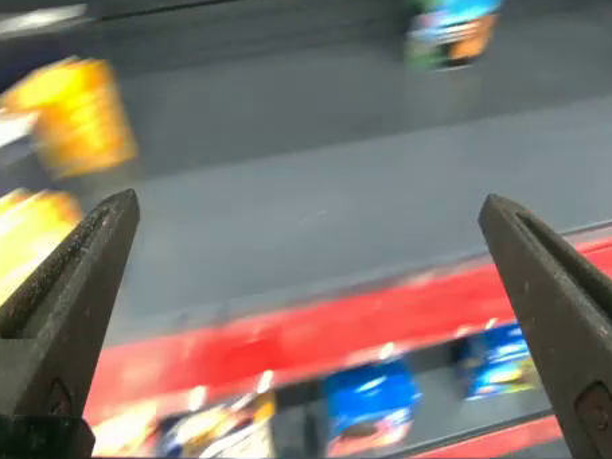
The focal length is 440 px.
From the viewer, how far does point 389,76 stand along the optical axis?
365 mm

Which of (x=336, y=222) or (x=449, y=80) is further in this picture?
(x=449, y=80)

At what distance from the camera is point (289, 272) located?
235 mm

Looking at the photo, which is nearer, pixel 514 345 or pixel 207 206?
pixel 207 206

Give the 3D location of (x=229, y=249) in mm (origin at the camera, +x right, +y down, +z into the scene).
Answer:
(-43, 11, 244)

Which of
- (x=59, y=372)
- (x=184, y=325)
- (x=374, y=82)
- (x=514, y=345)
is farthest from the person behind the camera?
(x=514, y=345)

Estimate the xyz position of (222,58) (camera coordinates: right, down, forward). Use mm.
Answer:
(-74, -151, 387)

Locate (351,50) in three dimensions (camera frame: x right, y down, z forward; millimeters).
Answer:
(39, -156, 391)

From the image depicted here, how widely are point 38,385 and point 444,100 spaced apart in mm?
339

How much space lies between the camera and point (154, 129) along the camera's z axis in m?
0.32

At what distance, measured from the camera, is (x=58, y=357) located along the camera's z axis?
0.240ft

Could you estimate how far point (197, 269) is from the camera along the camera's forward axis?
0.23 meters

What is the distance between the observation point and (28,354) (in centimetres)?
6.8

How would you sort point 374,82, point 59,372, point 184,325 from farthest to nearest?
point 374,82 → point 184,325 → point 59,372

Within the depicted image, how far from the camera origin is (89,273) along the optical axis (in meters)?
0.09

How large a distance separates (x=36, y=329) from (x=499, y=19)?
50.7 centimetres

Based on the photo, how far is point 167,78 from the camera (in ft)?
1.21

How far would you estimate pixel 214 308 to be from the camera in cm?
21.8

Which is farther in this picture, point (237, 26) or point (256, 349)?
point (237, 26)

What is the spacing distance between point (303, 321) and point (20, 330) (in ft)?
0.54

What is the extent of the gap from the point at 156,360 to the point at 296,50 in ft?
0.96

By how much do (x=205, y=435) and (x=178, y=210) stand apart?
239 millimetres

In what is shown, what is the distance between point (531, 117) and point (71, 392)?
14.27 inches
